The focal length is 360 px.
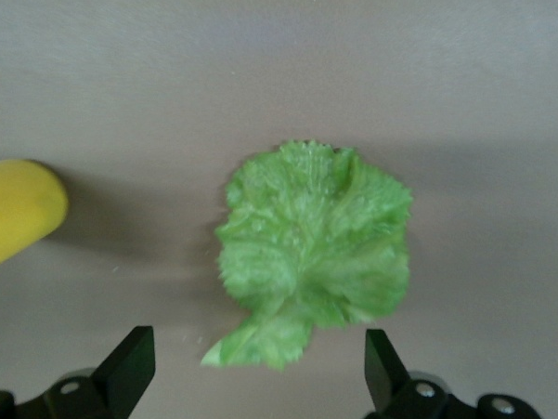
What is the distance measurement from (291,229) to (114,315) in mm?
132

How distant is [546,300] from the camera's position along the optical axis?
0.806ft

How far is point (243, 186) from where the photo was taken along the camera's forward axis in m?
0.208

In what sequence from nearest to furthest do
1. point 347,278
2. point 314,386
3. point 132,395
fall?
point 132,395, point 347,278, point 314,386

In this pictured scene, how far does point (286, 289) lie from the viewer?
0.705ft

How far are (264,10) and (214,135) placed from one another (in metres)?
0.072

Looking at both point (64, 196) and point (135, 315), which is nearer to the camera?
point (64, 196)

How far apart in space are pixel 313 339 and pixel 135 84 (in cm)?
19.7

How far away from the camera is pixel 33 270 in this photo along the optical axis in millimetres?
227

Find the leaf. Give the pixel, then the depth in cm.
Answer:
[312, 250], 21.5 cm

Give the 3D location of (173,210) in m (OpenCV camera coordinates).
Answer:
(-0.064, 0.001, 0.219)

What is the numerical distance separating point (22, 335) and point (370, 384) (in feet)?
0.760

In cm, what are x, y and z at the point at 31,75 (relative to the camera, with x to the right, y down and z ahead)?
(-13.4, -7.3, 19.5)

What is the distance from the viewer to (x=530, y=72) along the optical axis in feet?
0.659

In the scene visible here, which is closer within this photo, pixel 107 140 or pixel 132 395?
pixel 132 395

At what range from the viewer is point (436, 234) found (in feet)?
0.751

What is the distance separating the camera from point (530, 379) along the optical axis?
10.45 inches

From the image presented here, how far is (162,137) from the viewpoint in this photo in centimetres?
20.6
